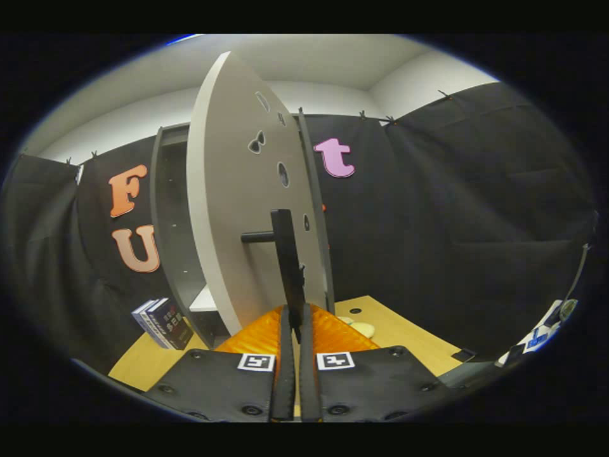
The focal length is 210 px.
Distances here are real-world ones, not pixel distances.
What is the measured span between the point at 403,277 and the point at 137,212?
161.1 cm

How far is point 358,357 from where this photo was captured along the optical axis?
0.066 meters

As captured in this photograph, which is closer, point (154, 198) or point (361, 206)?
point (154, 198)

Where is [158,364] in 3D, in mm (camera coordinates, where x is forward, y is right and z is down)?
(480, -577, 615)

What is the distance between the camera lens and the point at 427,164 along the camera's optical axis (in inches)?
39.10

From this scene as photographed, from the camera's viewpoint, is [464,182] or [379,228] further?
[379,228]

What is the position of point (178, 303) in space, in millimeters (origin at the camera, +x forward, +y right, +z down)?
(436, -328, 220)

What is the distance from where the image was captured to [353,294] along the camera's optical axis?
108.6 centimetres

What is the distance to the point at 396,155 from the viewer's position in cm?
116.2

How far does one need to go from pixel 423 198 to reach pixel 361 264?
57.4 cm

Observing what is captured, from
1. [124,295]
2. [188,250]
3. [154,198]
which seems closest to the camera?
[154,198]

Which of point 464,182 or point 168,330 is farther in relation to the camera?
point 464,182

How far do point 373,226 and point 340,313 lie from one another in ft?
1.852

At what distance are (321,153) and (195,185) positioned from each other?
1.053 meters

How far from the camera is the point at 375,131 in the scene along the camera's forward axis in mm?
1136

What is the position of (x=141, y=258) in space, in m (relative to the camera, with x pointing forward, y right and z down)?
(0.849, -0.868, 0.171)

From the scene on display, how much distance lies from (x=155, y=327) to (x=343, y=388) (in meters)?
0.813

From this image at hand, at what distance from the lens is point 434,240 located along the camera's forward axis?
1021 millimetres

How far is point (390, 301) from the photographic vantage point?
3.739 feet

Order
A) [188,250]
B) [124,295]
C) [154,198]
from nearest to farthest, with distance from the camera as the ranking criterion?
[154,198], [188,250], [124,295]

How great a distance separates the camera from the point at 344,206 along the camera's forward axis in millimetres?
1073

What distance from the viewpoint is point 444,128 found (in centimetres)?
83.6

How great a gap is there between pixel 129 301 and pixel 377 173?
170.7 cm
